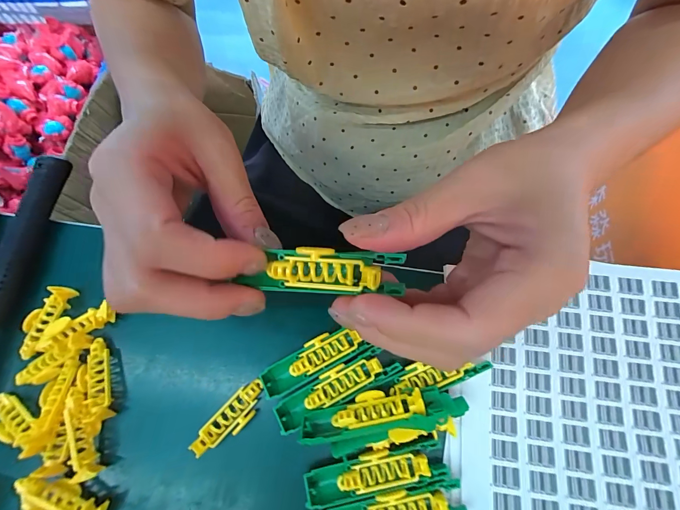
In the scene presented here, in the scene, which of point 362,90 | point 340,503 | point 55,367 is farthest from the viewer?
point 362,90

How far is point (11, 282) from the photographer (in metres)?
0.20

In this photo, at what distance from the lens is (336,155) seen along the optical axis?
31.1cm

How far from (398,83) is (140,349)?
27.4cm

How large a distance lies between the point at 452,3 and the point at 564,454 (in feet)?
0.84

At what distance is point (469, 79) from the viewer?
0.23 meters

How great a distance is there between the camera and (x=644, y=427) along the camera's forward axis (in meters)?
0.18

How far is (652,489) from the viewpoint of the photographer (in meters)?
0.17

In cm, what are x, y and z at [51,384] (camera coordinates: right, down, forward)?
(-17.9, 8.0, 19.0)

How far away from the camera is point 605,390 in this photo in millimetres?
182

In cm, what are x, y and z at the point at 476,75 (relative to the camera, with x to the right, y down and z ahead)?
(10.2, -13.5, 23.0)

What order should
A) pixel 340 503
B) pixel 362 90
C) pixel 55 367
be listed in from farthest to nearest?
pixel 362 90 → pixel 55 367 → pixel 340 503

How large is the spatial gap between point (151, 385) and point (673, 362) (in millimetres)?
322

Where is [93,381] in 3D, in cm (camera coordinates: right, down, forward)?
(-15.2, 7.8, 18.9)

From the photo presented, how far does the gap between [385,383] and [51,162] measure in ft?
0.94

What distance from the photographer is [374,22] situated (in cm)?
19.1

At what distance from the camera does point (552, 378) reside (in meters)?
0.18

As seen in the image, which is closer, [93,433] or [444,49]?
[93,433]

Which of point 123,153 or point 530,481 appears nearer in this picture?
point 123,153

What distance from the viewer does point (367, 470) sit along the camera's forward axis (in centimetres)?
16.8

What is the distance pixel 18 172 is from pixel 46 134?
10.3cm

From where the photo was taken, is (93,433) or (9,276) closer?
(93,433)

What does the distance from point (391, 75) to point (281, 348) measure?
0.22 meters
